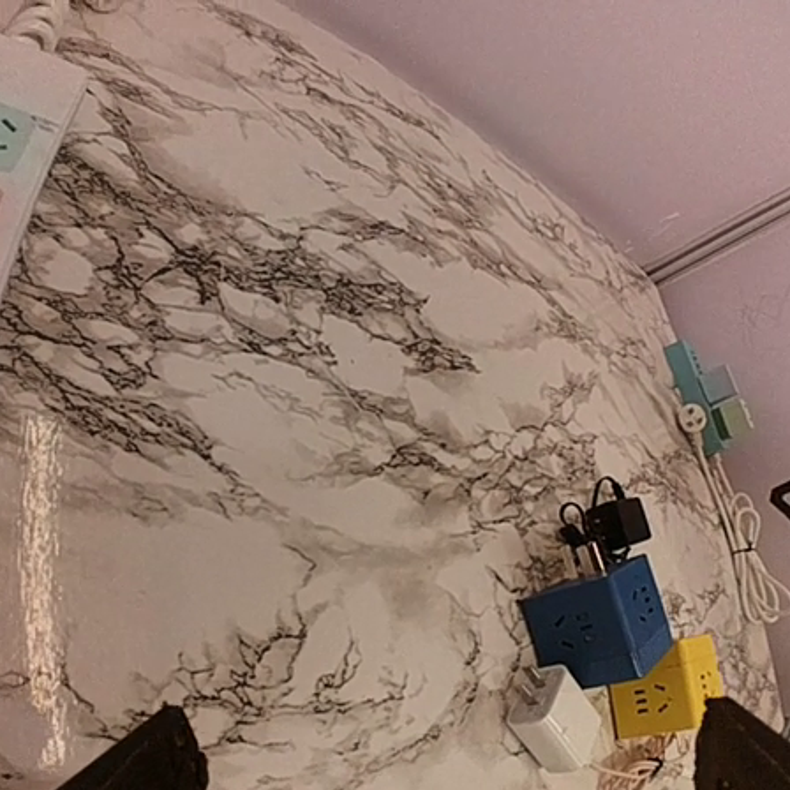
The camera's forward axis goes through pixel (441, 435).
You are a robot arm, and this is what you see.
**Question:** Where does the small white adapter lie, in millimetres, relative to the point between the gripper's closed fingertips? Use camera axes x right, y up, z backward.
**Answer:** [54, -85, -172]

